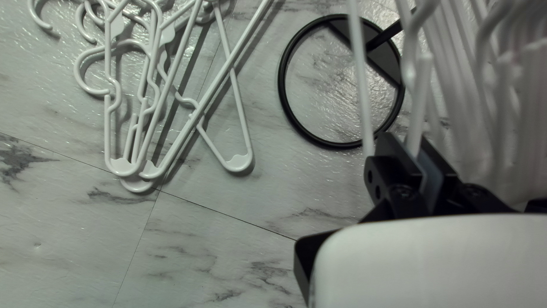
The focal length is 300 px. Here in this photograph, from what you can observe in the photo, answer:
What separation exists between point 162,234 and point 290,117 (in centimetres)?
20.1

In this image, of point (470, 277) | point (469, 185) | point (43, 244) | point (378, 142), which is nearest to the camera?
point (470, 277)

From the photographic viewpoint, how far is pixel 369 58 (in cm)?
37.0

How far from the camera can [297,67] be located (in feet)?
1.183

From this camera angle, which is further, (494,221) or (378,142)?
(378,142)

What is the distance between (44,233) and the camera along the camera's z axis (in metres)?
0.332

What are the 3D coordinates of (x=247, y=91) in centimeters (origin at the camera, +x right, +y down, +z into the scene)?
(-3.2, -7.7, 35.4)

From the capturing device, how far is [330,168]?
37.5 centimetres

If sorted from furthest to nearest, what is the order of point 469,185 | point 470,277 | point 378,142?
point 378,142, point 469,185, point 470,277

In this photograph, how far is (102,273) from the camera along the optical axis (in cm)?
34.4

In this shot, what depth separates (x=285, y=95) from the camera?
358 mm

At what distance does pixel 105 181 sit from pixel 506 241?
1.184 ft

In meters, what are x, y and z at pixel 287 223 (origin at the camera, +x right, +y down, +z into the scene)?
(0.016, 0.082, 0.372)

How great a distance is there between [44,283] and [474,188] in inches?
16.43

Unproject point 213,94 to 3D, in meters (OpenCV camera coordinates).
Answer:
(-0.070, -0.072, 0.348)

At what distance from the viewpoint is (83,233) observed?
1.108 ft

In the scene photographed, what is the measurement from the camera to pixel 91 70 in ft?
1.070

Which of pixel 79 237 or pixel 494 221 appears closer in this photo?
pixel 494 221

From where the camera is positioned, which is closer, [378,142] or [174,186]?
[378,142]

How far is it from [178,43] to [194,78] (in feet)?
0.134

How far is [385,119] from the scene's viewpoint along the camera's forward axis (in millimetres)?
381

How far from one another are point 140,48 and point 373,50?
0.888 ft
